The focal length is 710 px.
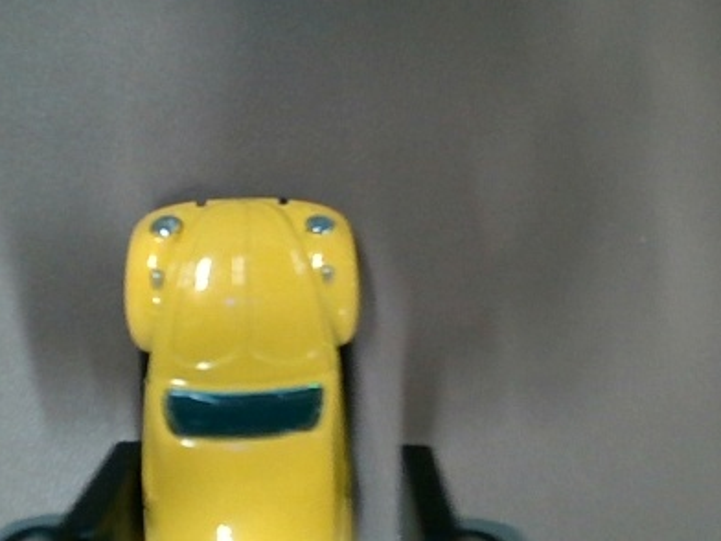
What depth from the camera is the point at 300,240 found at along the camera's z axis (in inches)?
5.74

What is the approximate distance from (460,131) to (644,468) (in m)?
0.10

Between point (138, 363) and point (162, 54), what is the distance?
0.07 metres

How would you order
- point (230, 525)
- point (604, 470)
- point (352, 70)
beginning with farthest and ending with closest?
point (604, 470) → point (352, 70) → point (230, 525)

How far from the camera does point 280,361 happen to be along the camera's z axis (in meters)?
0.14

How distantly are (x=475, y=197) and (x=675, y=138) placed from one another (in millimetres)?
51

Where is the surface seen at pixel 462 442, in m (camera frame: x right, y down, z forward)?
(0.025, 0.042, 0.179)

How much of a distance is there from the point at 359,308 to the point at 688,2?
10.6cm

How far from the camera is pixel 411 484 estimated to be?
144 millimetres

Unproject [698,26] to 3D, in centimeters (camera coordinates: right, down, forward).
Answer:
(8.0, -5.8, 16.8)

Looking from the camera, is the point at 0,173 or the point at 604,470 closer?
the point at 0,173

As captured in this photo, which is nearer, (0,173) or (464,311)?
(0,173)

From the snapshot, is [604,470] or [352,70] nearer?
[352,70]

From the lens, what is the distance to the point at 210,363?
13.9 centimetres

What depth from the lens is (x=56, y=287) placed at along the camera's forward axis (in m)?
0.16

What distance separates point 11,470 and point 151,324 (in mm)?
58

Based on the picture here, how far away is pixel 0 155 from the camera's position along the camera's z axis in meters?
0.15

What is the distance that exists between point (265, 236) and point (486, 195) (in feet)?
0.18

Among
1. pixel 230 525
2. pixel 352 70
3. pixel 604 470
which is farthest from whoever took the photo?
pixel 604 470

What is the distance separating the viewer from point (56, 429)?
165 millimetres

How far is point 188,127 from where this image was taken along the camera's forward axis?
6.15 inches

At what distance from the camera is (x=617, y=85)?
168 mm

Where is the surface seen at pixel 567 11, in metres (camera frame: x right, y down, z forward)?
(0.048, -0.060, 0.163)
